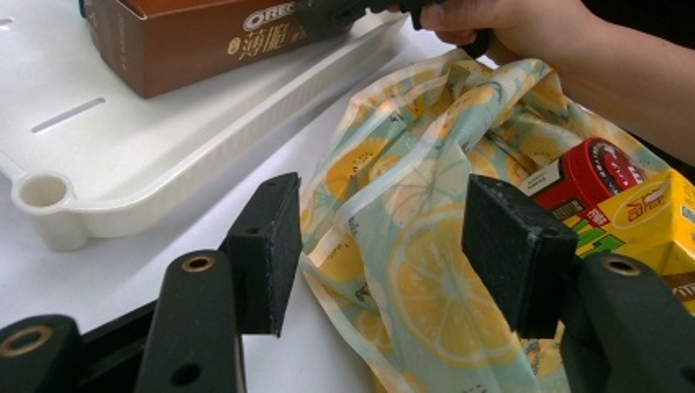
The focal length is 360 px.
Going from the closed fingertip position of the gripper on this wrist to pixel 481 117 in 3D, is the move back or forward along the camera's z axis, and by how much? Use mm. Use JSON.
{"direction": "forward", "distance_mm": 39}

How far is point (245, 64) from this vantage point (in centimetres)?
23.4

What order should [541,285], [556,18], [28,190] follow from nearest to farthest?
[541,285]
[28,190]
[556,18]

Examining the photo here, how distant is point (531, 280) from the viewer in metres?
0.072

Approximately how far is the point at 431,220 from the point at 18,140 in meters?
0.185

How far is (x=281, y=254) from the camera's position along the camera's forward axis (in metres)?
0.080

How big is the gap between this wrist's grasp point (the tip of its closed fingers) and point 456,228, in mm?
28

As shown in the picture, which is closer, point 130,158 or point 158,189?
point 158,189

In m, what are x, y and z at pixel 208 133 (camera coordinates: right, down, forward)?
(-0.079, -0.036, 0.202)

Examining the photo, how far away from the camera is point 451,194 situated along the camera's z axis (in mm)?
120

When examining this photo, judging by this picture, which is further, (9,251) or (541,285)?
(9,251)

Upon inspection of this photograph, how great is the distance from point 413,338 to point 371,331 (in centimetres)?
3.7

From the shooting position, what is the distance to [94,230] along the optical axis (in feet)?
0.466

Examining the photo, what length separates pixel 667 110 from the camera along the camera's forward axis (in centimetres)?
26.9

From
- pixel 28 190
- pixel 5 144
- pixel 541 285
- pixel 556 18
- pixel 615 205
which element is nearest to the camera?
pixel 541 285

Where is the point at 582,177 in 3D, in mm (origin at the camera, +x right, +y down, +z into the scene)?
(146, -12, 219)

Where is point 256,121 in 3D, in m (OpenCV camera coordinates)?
(-0.047, -0.038, 0.183)

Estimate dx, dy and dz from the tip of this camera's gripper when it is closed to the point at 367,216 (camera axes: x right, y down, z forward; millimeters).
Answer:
(-1, 6, 33)

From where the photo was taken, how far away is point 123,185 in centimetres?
16.9

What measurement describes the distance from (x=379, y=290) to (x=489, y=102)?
9.5 centimetres

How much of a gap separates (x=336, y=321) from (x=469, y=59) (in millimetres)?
213

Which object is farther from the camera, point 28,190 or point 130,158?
point 130,158

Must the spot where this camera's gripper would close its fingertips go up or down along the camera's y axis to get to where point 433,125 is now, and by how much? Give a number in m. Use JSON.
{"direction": "up", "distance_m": 0.035}

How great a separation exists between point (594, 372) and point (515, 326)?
0.016 m

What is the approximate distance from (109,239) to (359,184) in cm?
11.7

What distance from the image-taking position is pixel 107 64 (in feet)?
0.646

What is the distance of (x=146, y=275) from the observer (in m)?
0.156
